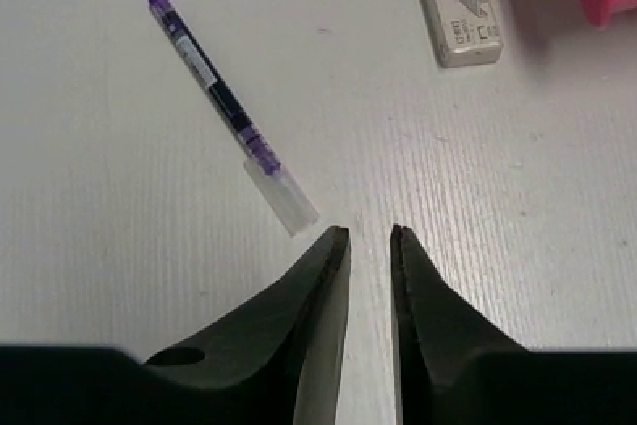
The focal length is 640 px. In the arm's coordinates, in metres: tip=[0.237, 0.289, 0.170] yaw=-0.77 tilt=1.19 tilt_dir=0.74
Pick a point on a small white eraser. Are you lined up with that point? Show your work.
Small white eraser: pixel (463, 21)
Spot straight below the gripper: (337, 304)
Offset right in the image ≈ 0.059 m
Offset up in the image ≈ 0.141 m
Image right, in the arm's axes = (cos(yaw), sin(yaw)) = (cos(-0.77), sin(-0.77)) = (0.718, -0.696)
Image up, in the arm's axes = (-sin(yaw), cos(yaw)) = (0.696, 0.718)
Move = offset right × image right + offset up × image up = 0.059 × (0.718, -0.696) + 0.141 × (0.696, 0.718) = (0.140, 0.060) m
Goal = tip + move = (0.237, 0.289) + (0.140, 0.060) = (0.377, 0.349) m
Length of the move = √(0.140² + 0.060²) = 0.152 m
Lined up (within 0.02 m)? 0.152 ≥ 0.02, so no
